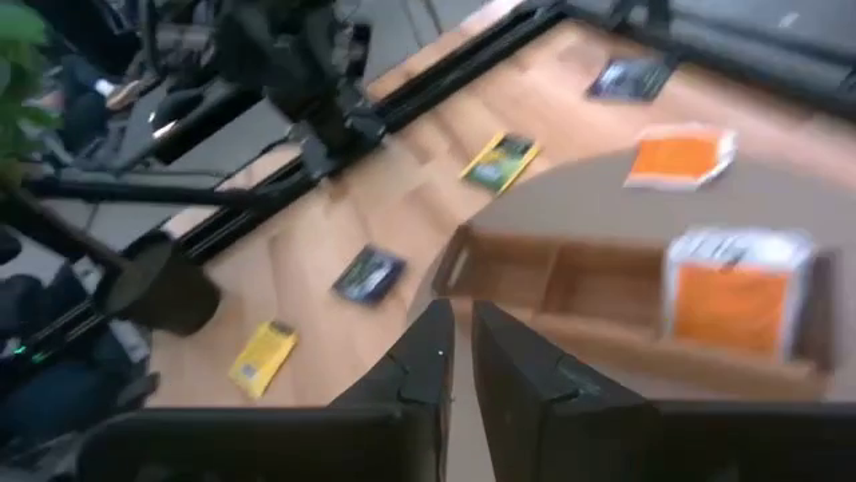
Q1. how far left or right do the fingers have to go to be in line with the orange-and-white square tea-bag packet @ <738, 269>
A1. right by 177 millimetres

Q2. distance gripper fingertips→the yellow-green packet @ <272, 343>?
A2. approx. 410 millimetres

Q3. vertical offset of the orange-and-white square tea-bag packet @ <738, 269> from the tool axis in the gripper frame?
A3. down by 49 millimetres

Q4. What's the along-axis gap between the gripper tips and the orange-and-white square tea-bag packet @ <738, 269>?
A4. approx. 140 millimetres

